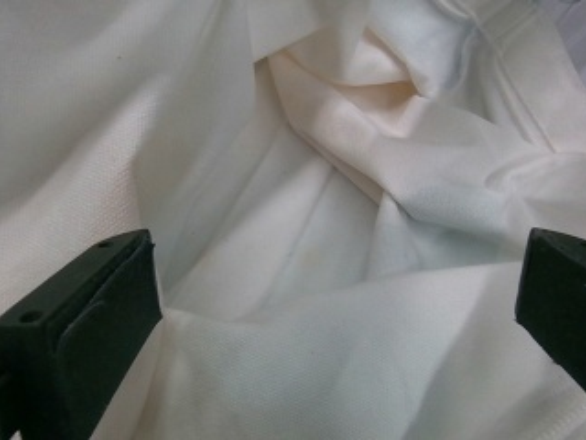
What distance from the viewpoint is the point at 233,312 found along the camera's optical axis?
0.172 meters

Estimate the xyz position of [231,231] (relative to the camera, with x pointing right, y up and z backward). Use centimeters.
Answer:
(-2.9, -0.6, -19.0)

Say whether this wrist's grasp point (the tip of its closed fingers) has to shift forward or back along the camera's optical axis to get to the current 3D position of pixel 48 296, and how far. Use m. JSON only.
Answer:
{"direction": "back", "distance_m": 0.049}

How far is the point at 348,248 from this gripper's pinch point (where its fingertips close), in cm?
8.5

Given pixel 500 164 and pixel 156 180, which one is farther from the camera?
pixel 500 164

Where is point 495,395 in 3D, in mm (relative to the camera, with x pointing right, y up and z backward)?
(58, -50, -112)

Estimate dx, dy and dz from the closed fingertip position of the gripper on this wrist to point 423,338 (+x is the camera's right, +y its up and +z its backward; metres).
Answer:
(0.033, -0.031, -0.017)

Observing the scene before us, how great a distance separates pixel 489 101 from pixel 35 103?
0.647ft

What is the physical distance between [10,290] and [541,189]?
202 millimetres

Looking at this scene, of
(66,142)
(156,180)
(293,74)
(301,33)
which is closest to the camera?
(66,142)

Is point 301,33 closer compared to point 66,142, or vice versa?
point 66,142

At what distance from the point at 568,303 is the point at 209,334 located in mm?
99

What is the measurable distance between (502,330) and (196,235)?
128 millimetres

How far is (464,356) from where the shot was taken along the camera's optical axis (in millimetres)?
124

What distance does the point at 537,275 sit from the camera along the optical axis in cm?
8.4

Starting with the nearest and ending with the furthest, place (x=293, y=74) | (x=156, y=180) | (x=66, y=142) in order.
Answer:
(x=66, y=142)
(x=156, y=180)
(x=293, y=74)

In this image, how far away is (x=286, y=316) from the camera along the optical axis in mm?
136

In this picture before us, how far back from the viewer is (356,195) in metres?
0.212

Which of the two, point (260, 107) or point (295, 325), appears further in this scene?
point (260, 107)

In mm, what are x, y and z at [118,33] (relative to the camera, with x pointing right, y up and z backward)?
(-53, 56, -119)

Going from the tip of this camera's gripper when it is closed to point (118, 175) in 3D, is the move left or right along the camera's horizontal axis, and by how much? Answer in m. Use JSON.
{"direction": "left", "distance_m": 0.058}

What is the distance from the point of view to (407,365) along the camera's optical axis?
0.125 meters

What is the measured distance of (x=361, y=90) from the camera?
22.2cm

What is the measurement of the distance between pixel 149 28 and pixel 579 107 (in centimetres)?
19.0

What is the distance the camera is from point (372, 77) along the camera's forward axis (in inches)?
8.25

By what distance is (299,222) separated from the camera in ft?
0.650
